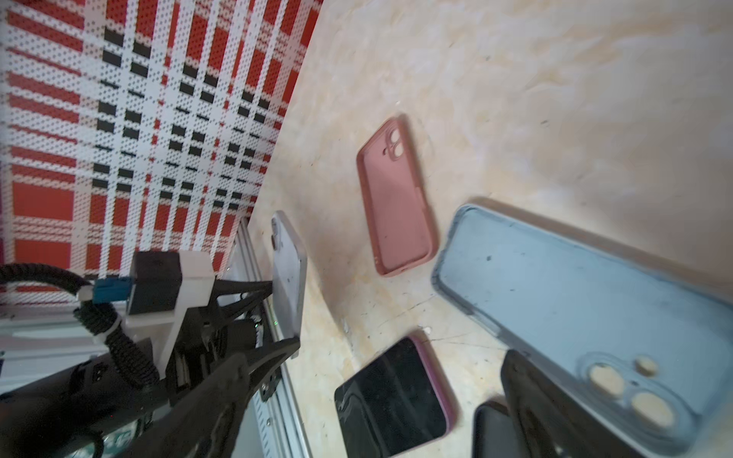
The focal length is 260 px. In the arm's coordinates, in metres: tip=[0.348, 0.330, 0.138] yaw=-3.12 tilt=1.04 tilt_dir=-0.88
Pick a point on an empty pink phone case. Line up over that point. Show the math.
Empty pink phone case: pixel (396, 202)
Where the gripper would land: (499, 336)
Offset right in the image ≈ -0.088 m
Offset up in the image ≈ 0.115 m
Image right, in the arm's axes = (cos(yaw), sin(yaw)) = (cos(-3.12), sin(-3.12)) = (-1.000, -0.022)
Image up, in the arm's axes = (-sin(yaw), cos(yaw)) = (0.022, -1.000)
Move = offset right × image right + offset up × image up = -0.088 × (-1.000, -0.022) + 0.115 × (0.022, -1.000) = (0.091, -0.113) m
Goal = tip + move = (0.348, 0.330) + (0.091, -0.113) = (0.439, 0.217) m
Length of the move = √(0.091² + (-0.113)²) = 0.145 m
Lined up already (within 0.02 m)? 0.145 ≥ 0.02, so no
